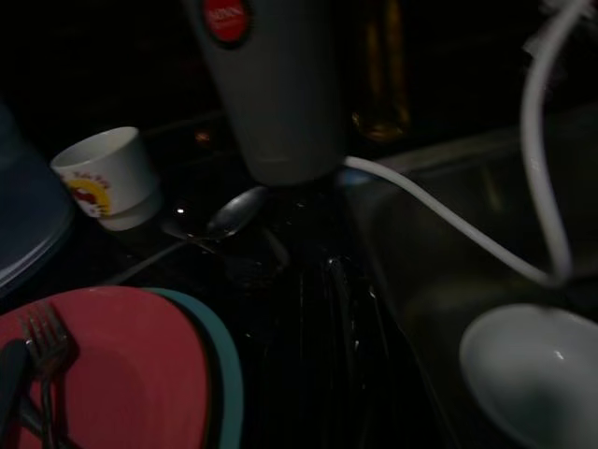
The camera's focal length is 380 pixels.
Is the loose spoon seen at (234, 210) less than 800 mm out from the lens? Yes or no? Yes.
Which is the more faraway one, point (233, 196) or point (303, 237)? point (233, 196)
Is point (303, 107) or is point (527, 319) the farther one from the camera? point (527, 319)
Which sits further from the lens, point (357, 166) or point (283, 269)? point (357, 166)
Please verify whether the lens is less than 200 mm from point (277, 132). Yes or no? No.
